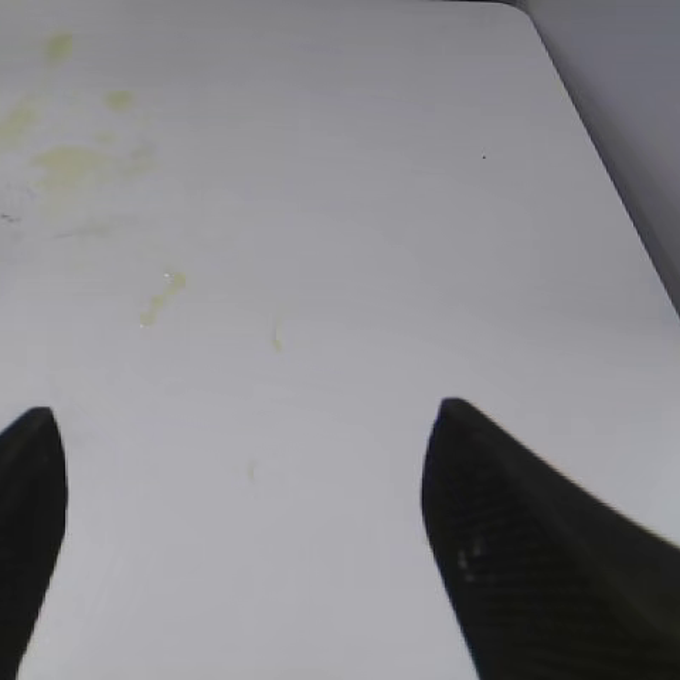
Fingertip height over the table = 20.2 cm
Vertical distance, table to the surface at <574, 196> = 0.0 cm
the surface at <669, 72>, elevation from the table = 5.6 cm
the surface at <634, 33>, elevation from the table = 5.5 cm
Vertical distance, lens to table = 31.3 cm
